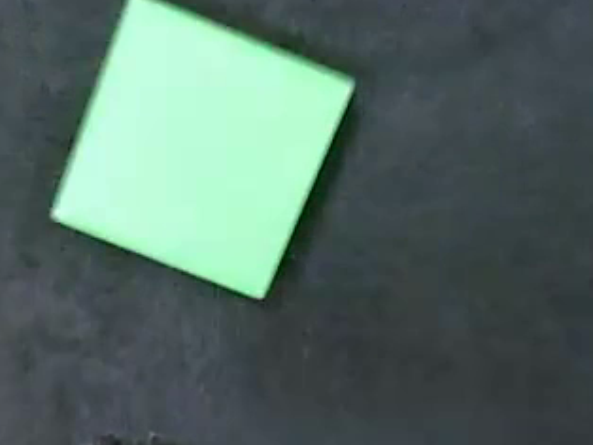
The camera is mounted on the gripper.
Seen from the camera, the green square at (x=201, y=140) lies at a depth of 13 cm.
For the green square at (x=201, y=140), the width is 4 cm.
